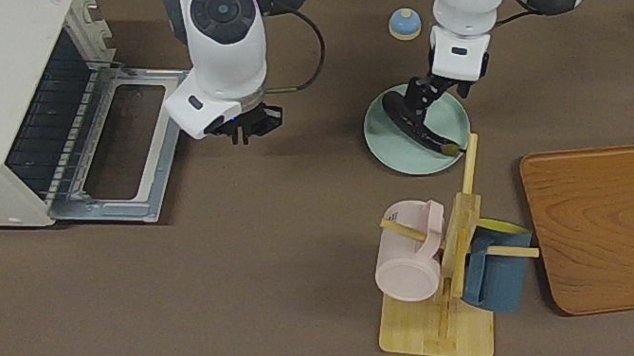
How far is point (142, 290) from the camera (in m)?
0.860
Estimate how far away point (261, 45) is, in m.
0.663
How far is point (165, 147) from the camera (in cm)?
96.3
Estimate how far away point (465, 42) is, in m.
0.787
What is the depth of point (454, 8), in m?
0.750
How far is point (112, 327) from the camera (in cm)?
83.0
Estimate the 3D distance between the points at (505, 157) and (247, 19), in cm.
54.7
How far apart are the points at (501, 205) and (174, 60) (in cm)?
65.9
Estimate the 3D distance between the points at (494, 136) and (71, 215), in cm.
69.1
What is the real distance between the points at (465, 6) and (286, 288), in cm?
48.9
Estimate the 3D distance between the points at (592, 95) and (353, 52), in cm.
45.6
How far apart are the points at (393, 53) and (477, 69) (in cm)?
37.4
